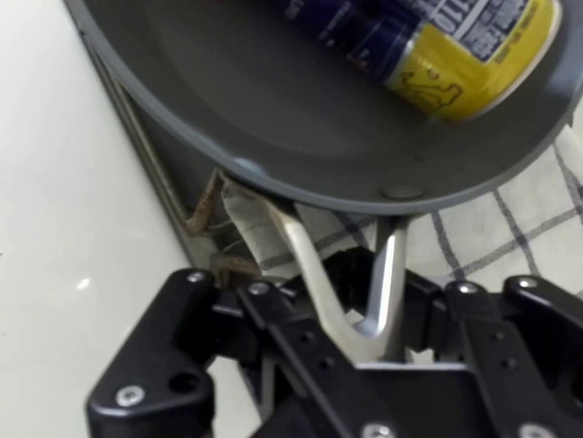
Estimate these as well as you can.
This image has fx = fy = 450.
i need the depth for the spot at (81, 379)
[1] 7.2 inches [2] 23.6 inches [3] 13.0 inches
1
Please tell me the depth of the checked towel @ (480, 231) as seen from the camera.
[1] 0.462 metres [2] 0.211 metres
2
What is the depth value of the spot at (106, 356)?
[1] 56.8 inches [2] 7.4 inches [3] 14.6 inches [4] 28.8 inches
2
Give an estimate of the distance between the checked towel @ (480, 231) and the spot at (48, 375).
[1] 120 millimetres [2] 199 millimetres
2
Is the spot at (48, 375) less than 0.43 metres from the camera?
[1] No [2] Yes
2
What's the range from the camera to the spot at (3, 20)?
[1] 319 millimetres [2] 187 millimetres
2
